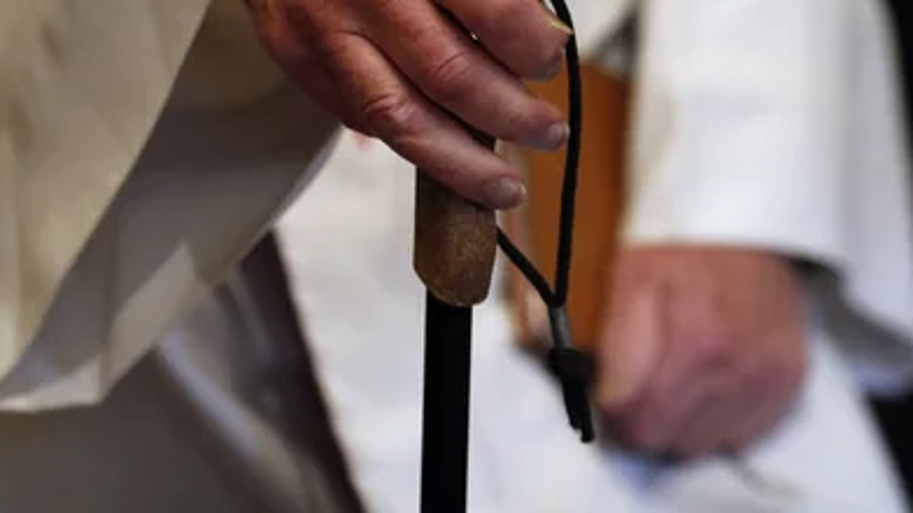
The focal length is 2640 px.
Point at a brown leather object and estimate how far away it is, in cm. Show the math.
Location: (588, 213)
Edge pixels: (543, 343), (599, 68)
Size in the image = √((599 - 543)² + (343 - 68)²) = 281 px
Physical size ≈ 13.3 cm
Distance from the camera = focal length · physical size / size in the image = 2640 · 13.3 / 281 = 125.0 cm
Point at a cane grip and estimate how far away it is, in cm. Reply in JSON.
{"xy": [459, 218], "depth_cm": 84.2}
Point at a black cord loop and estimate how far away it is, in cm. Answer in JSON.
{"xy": [555, 294], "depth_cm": 88.3}
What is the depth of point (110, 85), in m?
0.971
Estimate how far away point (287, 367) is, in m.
1.151
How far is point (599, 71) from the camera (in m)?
1.283
